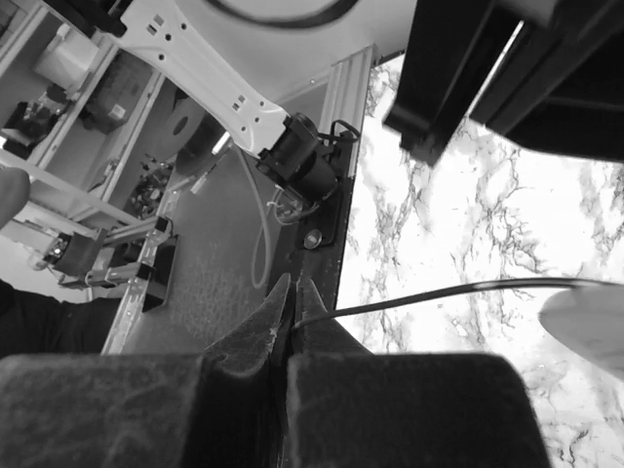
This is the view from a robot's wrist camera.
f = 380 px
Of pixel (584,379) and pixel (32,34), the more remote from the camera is pixel (32,34).
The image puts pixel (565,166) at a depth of 0.37 m.
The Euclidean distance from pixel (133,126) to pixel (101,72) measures 0.31 m.
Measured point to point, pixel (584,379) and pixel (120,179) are 2.45 m apart.
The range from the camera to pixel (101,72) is 2.04 m.
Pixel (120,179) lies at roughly 2.27 m from the camera.
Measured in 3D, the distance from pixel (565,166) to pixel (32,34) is 2.47 m.
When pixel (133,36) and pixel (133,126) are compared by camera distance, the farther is pixel (133,126).
